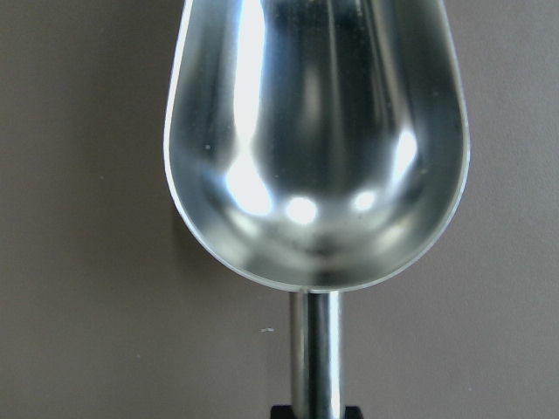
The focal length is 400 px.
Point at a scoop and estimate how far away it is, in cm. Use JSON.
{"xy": [317, 146], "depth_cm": 13.9}
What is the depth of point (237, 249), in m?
0.13
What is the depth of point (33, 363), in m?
0.18
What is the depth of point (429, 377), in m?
0.19
